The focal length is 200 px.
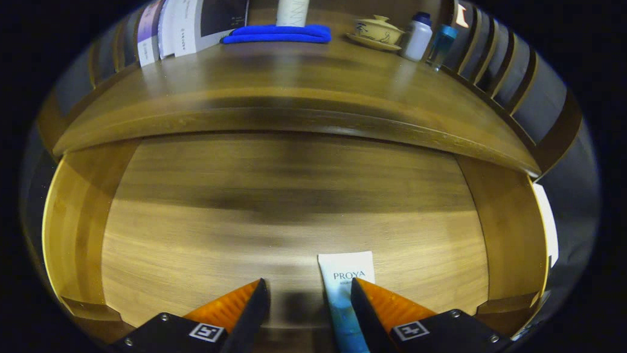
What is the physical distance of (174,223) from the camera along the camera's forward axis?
0.15m

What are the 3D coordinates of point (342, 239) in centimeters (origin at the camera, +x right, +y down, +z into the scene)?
(2.7, 6.3, 16.7)

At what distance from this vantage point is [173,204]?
165 mm

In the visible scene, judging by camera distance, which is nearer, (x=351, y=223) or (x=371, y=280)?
(x=371, y=280)

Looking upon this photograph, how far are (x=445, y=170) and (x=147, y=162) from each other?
406 mm

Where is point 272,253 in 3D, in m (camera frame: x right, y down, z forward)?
(-0.035, 0.074, 0.152)

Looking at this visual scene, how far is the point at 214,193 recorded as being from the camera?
0.18 meters

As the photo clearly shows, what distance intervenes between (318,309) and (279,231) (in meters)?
0.09

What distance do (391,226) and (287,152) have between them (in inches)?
5.62

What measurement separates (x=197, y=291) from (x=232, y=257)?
0.168 ft

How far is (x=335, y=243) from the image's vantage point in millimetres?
164

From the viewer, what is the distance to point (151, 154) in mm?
199

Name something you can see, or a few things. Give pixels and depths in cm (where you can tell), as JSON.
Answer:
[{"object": "white-and-blue cosmetic tube", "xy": [345, 304], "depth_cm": 12.6}, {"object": "white bottle", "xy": [293, 2]}, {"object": "drawer", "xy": [289, 217], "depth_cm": 17.4}, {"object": "folded blue cloth", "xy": [277, 34]}, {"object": "saucer", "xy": [376, 45]}]

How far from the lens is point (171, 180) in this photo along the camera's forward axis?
0.18m

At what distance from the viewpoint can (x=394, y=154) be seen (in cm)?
23.7

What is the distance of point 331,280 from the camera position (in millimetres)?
140

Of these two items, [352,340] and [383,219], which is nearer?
[352,340]

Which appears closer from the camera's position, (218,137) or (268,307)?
(268,307)
